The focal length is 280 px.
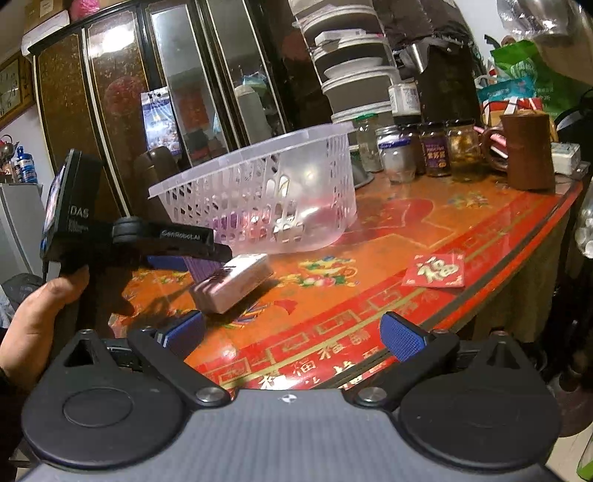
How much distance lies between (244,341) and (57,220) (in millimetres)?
169

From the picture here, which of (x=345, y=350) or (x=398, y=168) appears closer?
(x=345, y=350)

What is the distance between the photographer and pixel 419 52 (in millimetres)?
440

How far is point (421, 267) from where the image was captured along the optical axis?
22.2cm

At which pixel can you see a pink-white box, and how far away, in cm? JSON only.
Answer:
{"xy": [237, 284], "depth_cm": 23.8}

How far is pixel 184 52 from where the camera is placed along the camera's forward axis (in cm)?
107.0

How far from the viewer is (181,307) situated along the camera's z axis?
0.286m

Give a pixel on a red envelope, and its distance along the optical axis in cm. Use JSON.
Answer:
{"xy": [435, 271], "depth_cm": 21.0}

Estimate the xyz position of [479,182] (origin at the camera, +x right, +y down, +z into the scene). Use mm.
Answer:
(301, -106, 366)

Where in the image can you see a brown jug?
[526, 148]

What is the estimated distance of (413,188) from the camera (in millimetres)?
431

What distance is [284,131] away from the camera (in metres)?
1.387

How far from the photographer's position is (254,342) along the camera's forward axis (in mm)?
199

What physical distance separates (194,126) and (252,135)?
0.307m

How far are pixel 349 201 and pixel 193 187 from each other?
0.196m

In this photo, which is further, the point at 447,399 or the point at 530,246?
the point at 530,246

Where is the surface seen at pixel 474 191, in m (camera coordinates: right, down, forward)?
(0.269, -0.083, 0.340)

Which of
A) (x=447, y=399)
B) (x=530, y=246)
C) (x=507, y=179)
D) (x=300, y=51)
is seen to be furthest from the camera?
(x=300, y=51)

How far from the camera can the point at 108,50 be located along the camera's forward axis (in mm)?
889

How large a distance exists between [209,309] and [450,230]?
0.833ft
